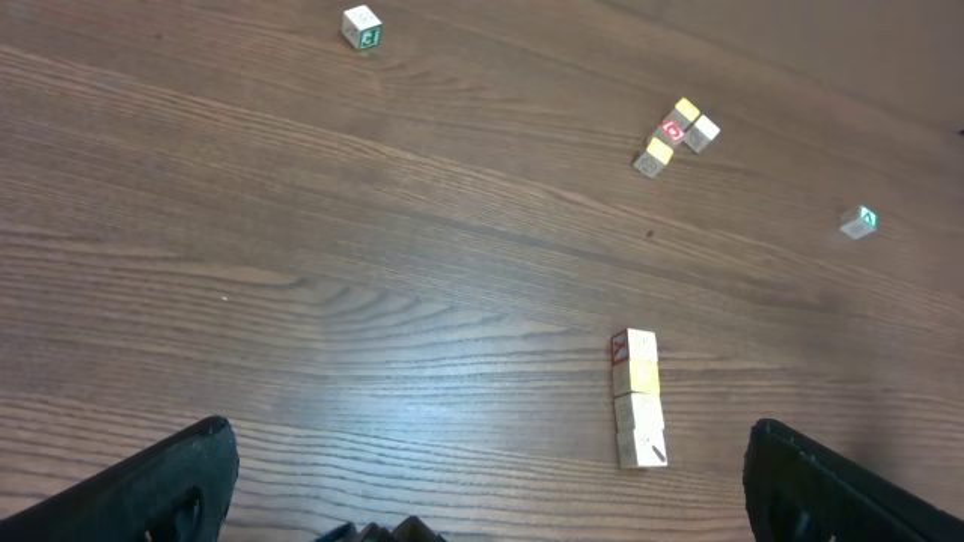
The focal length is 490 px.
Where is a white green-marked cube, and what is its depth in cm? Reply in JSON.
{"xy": [363, 29], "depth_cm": 51.3}
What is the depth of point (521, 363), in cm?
44.7
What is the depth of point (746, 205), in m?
0.64
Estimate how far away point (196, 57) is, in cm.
46.9
